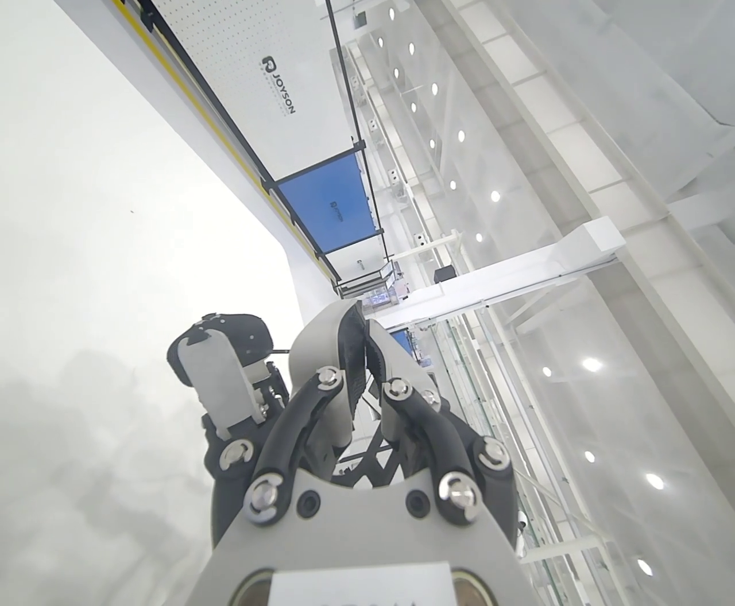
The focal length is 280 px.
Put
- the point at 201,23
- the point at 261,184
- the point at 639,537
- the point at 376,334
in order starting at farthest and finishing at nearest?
1. the point at 639,537
2. the point at 261,184
3. the point at 201,23
4. the point at 376,334

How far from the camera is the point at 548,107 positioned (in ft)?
9.150

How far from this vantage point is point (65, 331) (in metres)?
0.190

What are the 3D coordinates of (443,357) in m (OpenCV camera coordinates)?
(1.611, 0.760, 5.157)

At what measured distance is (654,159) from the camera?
2.122m

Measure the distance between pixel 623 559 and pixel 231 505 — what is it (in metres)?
5.588

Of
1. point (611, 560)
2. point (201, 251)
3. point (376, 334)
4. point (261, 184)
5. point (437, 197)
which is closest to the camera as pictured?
point (376, 334)

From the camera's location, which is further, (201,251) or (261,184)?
(261,184)

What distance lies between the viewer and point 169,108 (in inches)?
56.63

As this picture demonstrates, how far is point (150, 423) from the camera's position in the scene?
22.9 cm

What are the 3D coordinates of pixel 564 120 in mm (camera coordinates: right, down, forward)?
(2167, -2138, 2724)

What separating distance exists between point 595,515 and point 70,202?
5635mm

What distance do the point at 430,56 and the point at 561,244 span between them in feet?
12.726

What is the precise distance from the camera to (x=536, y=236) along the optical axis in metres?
3.352

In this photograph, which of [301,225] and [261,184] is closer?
[261,184]

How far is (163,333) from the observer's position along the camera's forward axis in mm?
275

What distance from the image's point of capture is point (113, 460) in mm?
192

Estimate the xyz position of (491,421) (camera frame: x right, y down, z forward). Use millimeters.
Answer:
(2396, 1908, 4830)

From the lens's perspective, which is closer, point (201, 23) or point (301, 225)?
point (201, 23)

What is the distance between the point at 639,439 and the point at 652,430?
0.718ft

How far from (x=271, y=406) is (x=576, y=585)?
19.020 feet

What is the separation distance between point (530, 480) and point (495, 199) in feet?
14.825

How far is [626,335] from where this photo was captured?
9.024 feet
